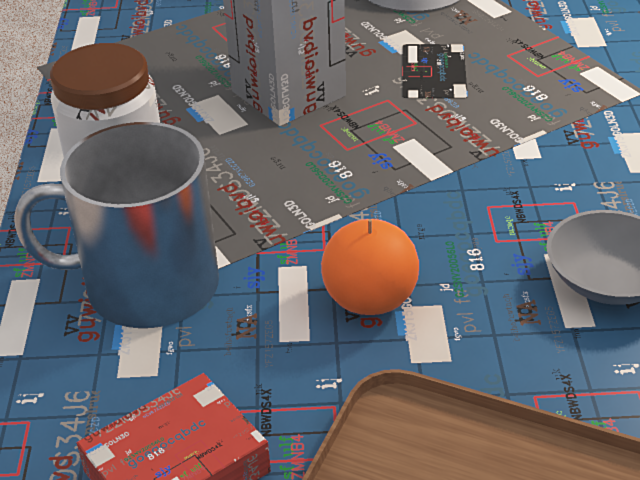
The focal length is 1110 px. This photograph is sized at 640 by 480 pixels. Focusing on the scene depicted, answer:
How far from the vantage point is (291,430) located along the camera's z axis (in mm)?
658

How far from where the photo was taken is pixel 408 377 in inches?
26.52

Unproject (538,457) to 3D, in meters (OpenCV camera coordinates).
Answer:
(0.124, 0.124, 0.633)

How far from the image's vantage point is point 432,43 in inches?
38.98

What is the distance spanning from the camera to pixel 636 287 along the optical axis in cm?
73.6

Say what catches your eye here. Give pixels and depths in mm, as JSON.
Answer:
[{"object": "bowl", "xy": [598, 255], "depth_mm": 762}, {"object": "box", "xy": [178, 440], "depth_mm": 619}]

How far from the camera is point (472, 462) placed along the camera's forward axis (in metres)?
0.63

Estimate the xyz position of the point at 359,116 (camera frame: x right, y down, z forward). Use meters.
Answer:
(0.032, -0.101, 0.906)

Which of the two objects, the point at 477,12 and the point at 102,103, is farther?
the point at 477,12

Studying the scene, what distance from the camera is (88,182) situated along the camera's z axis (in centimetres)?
73.2

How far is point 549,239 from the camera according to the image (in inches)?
29.22

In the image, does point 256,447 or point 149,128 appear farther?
point 149,128

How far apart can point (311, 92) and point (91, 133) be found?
0.22 m

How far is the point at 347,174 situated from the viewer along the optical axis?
33.32 inches

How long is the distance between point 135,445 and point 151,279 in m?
0.12

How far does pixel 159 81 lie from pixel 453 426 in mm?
447

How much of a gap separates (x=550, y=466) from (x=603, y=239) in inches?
7.81

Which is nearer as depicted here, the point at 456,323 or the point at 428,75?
the point at 456,323
